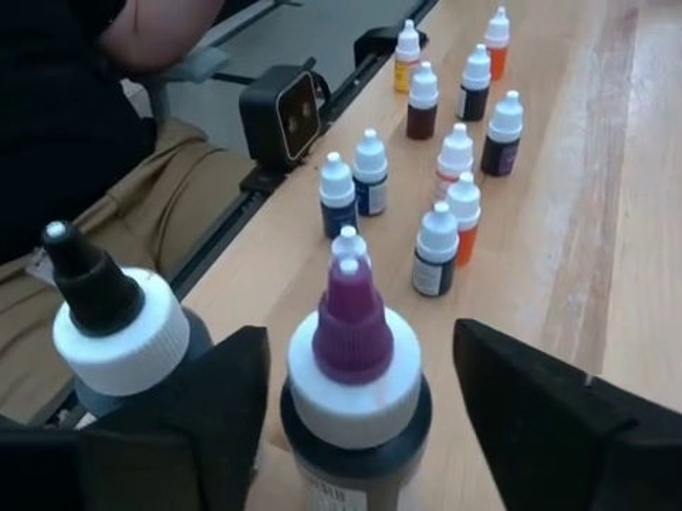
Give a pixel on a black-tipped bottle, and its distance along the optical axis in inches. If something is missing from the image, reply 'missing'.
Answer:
column 120, row 330, 3.8 inches
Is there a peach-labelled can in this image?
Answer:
nope
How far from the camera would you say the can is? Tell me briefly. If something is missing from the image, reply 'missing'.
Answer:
missing
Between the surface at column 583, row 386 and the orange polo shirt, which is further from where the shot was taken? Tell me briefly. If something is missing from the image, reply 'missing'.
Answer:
missing
